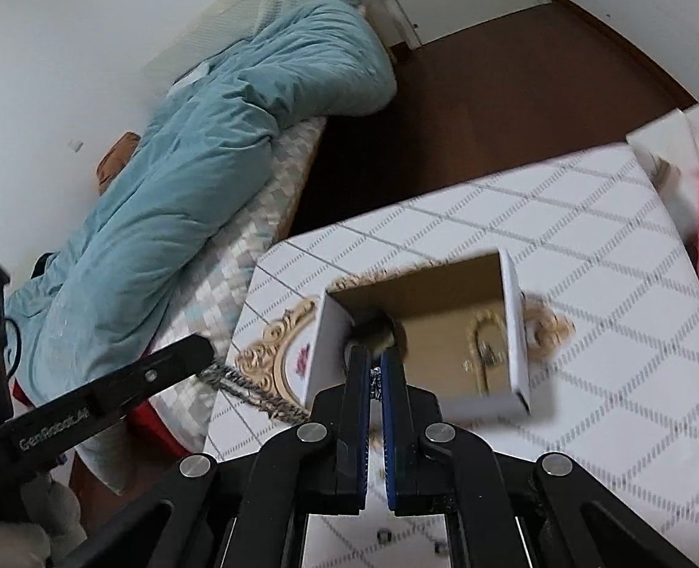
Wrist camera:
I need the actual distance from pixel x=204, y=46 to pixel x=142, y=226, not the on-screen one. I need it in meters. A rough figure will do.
2.02 meters.

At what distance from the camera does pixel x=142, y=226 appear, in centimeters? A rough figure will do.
56 centimeters.

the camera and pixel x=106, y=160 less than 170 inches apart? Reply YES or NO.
YES.

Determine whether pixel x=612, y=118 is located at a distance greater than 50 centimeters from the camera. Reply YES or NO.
YES.

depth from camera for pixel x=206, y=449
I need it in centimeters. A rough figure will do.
44 centimeters.

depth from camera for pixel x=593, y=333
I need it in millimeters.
271 millimeters.

